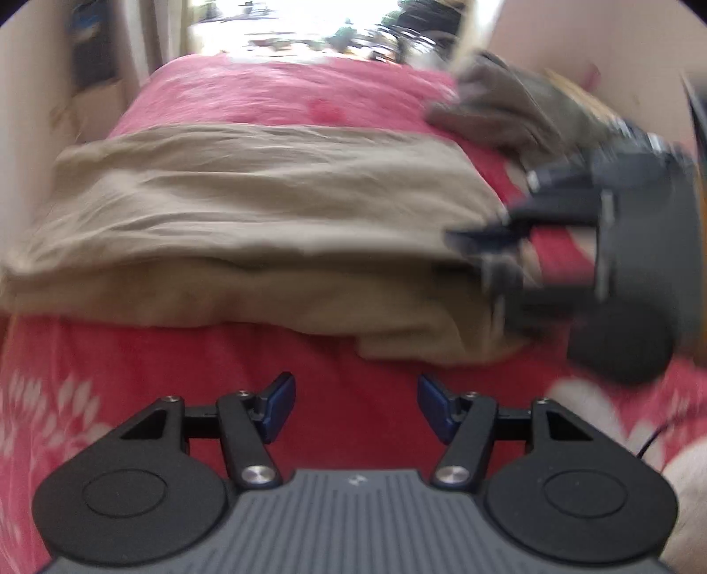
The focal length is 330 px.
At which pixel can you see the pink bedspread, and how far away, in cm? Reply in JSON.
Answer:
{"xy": [274, 88], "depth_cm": 39.9}

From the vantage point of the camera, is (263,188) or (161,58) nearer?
(263,188)

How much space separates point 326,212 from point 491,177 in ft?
0.82

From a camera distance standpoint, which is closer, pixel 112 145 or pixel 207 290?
pixel 207 290

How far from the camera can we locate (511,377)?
7.64 inches

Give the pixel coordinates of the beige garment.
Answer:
(248, 221)

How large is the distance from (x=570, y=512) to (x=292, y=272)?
0.15 meters

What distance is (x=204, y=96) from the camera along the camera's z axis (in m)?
0.37

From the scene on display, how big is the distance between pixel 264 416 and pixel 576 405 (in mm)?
215

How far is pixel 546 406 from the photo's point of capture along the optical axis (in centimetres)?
8.5

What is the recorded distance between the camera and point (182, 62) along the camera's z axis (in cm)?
45.4

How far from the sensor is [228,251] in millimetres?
156

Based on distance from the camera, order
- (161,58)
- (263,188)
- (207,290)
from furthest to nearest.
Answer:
(161,58) > (263,188) > (207,290)

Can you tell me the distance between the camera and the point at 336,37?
1725 millimetres

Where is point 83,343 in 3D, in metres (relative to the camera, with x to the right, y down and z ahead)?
(-0.172, 0.025, 0.155)

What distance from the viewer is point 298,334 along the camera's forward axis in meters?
0.19

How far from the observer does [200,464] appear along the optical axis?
0.06m

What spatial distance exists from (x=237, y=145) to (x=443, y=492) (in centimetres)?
27.1

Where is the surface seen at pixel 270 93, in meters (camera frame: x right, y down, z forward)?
(-0.121, -0.297, 0.389)
